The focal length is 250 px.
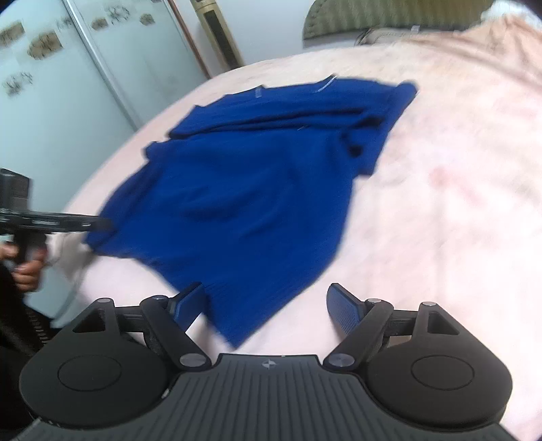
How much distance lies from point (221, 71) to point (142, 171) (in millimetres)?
1573

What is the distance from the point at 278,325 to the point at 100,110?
1.232m

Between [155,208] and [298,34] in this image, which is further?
[298,34]

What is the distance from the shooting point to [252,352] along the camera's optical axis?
0.487 feet

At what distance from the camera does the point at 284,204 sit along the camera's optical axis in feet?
0.724

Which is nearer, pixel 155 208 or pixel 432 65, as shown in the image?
pixel 155 208

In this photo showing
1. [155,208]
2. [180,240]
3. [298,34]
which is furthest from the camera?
[298,34]

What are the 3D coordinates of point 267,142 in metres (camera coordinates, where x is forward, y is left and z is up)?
(0.296, 0.000, 0.103)

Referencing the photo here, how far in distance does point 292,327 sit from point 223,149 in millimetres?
248

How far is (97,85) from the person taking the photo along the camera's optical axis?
840 millimetres

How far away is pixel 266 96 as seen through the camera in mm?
463

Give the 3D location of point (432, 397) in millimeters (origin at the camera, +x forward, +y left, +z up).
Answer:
(38, -37, -38)

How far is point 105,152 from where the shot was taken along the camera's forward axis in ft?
3.131

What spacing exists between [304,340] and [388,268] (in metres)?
0.072

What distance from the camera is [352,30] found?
1094 mm

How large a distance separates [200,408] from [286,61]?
0.857 m

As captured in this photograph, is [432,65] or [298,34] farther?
[298,34]

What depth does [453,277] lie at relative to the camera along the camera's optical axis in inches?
5.07

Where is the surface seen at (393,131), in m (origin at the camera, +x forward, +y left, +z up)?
(0.250, -0.144, 0.110)

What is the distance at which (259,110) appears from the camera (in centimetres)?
39.7

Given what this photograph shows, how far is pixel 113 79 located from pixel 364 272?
1.318 m

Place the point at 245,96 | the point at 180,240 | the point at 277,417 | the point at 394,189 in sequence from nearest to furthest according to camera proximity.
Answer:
the point at 277,417 < the point at 394,189 < the point at 180,240 < the point at 245,96

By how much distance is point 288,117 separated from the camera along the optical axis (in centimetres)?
33.8
